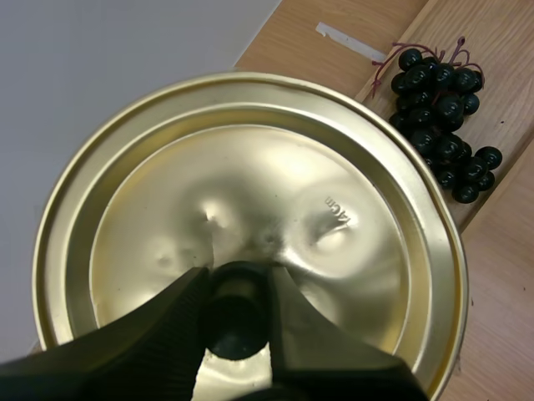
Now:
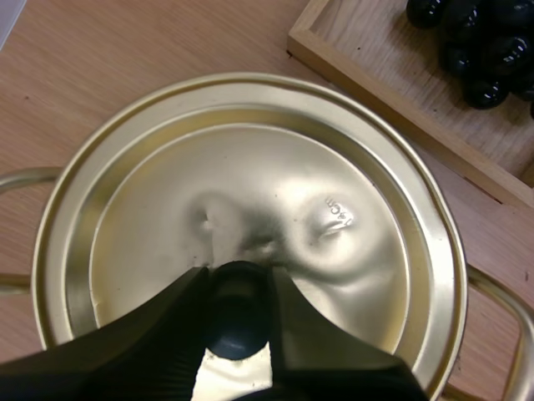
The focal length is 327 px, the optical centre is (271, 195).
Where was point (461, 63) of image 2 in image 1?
hidden
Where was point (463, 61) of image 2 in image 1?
hidden
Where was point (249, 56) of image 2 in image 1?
hidden
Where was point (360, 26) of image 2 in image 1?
hidden
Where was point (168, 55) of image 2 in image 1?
hidden
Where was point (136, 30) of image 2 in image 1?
hidden
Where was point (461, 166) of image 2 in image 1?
hidden
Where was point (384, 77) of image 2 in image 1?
hidden
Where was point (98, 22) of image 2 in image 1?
hidden
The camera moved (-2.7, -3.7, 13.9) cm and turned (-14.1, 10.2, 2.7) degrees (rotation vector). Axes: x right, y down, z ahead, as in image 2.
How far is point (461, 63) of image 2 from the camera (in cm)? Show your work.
In image 1: hidden, so can't triangulate
Depth ~ 15.9 cm
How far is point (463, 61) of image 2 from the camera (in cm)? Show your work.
In image 1: hidden, so can't triangulate
Depth ~ 15.9 cm
